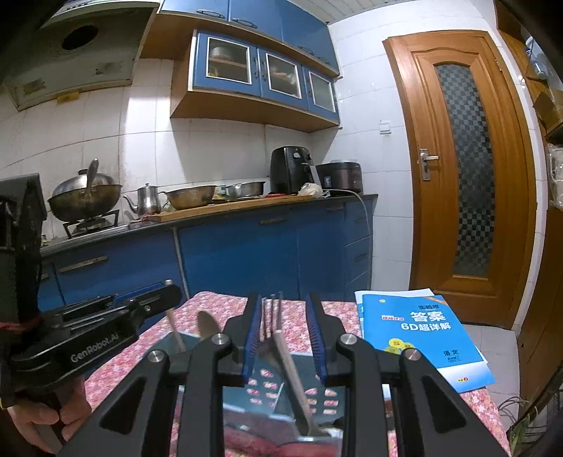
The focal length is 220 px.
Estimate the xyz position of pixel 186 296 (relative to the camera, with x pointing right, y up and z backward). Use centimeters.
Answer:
(-28.0, -15.2, -57.9)

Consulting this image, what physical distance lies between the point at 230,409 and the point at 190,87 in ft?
3.261

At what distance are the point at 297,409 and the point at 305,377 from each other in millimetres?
33

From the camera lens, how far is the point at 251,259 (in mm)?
730

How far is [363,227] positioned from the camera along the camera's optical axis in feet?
4.082

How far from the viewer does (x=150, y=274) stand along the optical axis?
50.1 cm

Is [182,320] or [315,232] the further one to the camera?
[315,232]

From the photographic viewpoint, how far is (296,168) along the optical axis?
1.072 metres

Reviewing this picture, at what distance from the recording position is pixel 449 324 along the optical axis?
0.279m

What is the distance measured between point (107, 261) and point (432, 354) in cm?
69.2

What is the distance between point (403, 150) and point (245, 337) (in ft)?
4.664

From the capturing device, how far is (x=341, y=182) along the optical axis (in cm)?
122.4

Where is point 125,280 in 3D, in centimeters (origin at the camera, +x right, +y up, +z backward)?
(-40.9, -9.2, -45.1)

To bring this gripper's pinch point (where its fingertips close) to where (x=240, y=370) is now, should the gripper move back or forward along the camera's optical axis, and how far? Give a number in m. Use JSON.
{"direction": "back", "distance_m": 0.063}

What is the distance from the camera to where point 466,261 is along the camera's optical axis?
2.941 ft

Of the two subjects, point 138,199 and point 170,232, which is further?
point 138,199

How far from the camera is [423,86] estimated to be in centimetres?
78.2

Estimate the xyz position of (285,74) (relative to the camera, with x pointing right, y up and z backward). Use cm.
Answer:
(2.3, 98.5, -96.3)

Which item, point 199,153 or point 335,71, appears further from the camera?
point 335,71

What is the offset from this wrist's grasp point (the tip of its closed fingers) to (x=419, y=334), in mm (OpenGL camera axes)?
(221, -109, -147)

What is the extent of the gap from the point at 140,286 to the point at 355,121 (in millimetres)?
1537

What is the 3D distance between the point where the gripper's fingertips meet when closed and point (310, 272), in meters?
0.842

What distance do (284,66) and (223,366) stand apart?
1390 mm

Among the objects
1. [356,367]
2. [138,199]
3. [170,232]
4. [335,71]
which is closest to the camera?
[356,367]

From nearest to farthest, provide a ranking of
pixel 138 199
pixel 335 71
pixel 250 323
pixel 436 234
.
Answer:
pixel 250 323 → pixel 138 199 → pixel 436 234 → pixel 335 71

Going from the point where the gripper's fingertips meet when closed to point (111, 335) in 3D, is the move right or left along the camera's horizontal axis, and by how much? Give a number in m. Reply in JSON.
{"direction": "left", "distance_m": 0.083}

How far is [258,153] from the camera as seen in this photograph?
1271 mm
